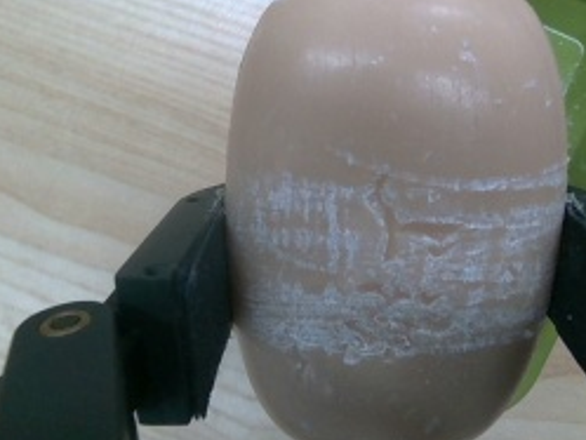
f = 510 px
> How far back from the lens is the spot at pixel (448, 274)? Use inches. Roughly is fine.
Roughly 3 inches.
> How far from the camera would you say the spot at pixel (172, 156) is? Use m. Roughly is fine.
Roughly 0.16 metres.
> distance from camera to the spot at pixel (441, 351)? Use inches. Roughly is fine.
Roughly 3 inches.
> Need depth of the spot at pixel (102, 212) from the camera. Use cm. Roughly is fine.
Roughly 17 centimetres.
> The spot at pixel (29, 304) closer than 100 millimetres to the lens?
No.
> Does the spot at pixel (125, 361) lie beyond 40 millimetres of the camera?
Yes.
